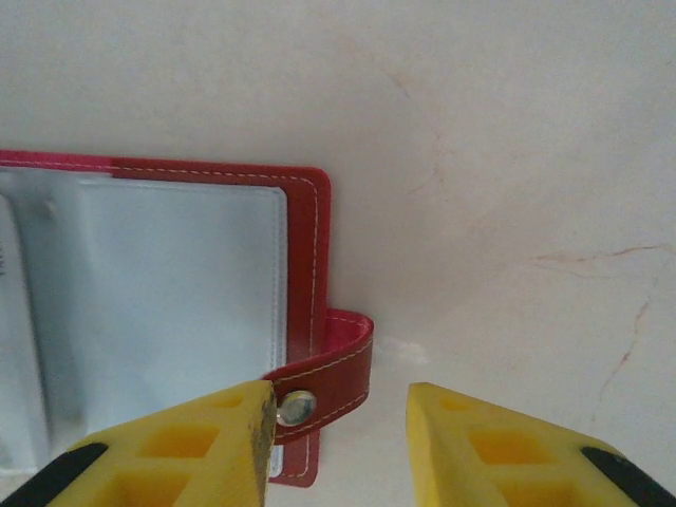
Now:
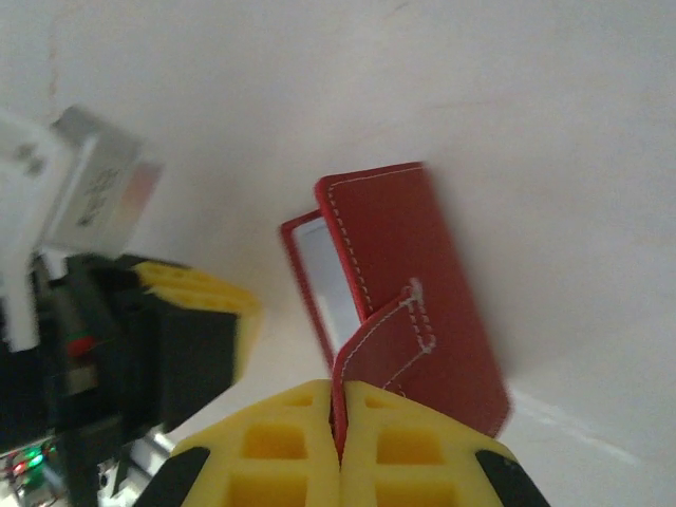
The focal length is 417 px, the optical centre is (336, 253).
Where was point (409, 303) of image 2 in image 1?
moved
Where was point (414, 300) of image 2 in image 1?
moved
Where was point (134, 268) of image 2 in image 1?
out of view
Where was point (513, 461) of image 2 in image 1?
on the gripper
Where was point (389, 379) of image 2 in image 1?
moved
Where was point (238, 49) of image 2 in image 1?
out of view
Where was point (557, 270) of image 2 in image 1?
[209, 224]
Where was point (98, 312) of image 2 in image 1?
out of view
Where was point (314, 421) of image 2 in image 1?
on the gripper
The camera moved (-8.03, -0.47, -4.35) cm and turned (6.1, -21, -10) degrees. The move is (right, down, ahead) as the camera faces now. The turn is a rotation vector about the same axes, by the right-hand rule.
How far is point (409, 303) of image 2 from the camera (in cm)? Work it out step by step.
Same point in image 1: it moved, so can't triangulate
Estimated depth ≈ 13.7 cm
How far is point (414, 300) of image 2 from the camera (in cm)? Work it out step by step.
Same point in image 1: it moved, so can't triangulate
Estimated depth ≈ 14.1 cm
